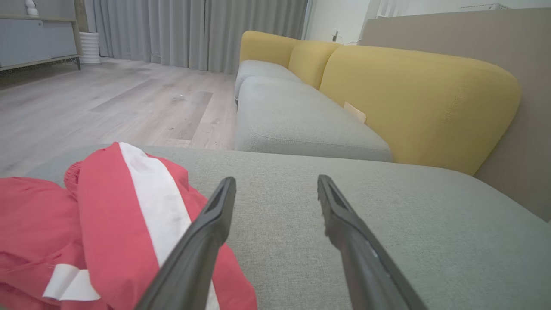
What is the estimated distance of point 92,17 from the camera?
278.9 cm

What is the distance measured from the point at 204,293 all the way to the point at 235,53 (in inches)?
151.16

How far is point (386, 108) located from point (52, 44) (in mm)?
2830

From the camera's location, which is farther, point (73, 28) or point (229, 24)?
point (229, 24)

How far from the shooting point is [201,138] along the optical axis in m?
1.289

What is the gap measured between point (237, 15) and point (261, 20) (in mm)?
362

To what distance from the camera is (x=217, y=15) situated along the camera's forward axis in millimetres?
3078

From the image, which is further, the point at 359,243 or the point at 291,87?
the point at 291,87

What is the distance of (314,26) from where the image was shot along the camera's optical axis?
280.4 centimetres

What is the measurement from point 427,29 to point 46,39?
9.645ft

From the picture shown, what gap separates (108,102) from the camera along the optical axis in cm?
155.4

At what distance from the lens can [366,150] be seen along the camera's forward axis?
2.402ft

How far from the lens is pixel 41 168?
1.091 ft

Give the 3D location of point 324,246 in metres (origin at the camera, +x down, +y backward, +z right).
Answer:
(0.104, -0.264, 0.062)

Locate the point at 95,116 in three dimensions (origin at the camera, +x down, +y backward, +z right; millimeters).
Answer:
(-308, -1315, -1158)

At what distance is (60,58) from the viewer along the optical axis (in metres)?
1.900

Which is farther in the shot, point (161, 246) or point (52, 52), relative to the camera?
point (52, 52)
